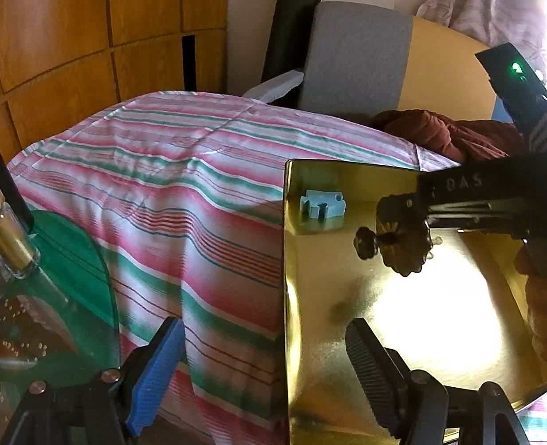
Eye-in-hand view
Distance of the spot at pixel (86, 247) from the lens? Give it in mm. Answer in a sentence.
It's about 241 mm away.
Would the spot at pixel (122, 225) be more than 500 mm from the camera in this shot? True or false?
false
The spot at pixel (81, 142) farther than the spot at pixel (150, 246) by? Give it in mm. Answer in a sentence.
The spot at pixel (81, 142) sits 189 mm further back.
Would you say the spot at pixel (427, 199) is behind the spot at pixel (358, 399), depth-wise, from the camera's view? True or false?
false
Give the depth of the spot at pixel (396, 162) relative to the camera. Give it in mm. Tell me briefly.
411 mm or so.
Distance, the spot at pixel (427, 199) to the spot at pixel (122, 225)? Give it in mm. Tell me briefly.
~282 mm
How far apart, point to point, are the spot at pixel (396, 162) and the spot at pixel (86, 247)? Give it in mm. Answer in a sentence.
The distance is about 455 mm.
What's the spatial distance between the spot at pixel (81, 142) and the spot at pixel (150, 246)? Give it in mm. Tell me briefly.
Somewhere around 381 mm.
